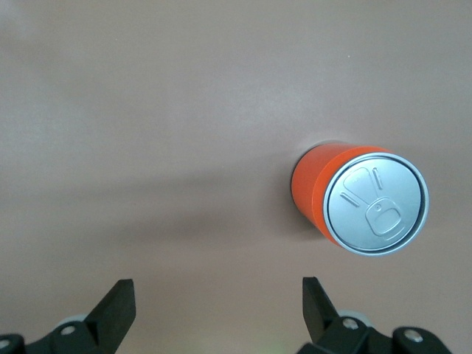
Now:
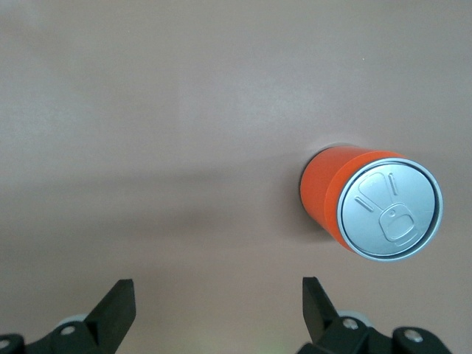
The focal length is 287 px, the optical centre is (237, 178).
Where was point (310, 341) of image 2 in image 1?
on the gripper
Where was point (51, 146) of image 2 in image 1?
[46, 154]
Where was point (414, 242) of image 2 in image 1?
[402, 235]
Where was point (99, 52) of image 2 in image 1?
[89, 61]
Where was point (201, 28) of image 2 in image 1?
[187, 33]
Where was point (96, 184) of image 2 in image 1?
[91, 189]
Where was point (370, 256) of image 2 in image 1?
[358, 251]
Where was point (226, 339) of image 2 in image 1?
[224, 340]
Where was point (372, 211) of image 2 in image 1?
[358, 206]
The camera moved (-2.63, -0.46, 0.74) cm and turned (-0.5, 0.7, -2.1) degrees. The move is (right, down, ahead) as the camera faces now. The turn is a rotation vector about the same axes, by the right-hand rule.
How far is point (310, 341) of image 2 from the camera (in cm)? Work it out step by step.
Match in image 1: it moves with the camera, so can't triangulate
Depth by eye ≈ 69.2 cm
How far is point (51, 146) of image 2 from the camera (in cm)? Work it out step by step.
Match in image 1: (46, 154)
Lens distortion: small
Corrected for the turn = (46, 154) rotated by (0.5, -0.7, 2.1) degrees = (42, 144)
Disparity in x = 42 − 51 = -9 px, too small to triangulate
Depth by eye ≈ 60.7 cm
